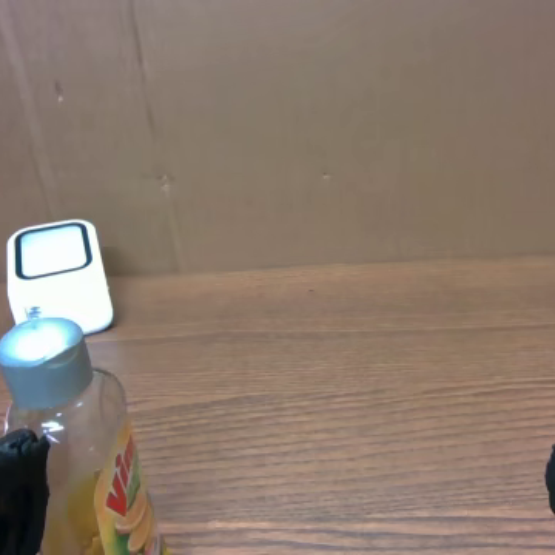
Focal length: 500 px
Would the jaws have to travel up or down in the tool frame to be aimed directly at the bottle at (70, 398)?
Down.
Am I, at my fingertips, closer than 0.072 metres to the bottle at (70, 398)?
No.
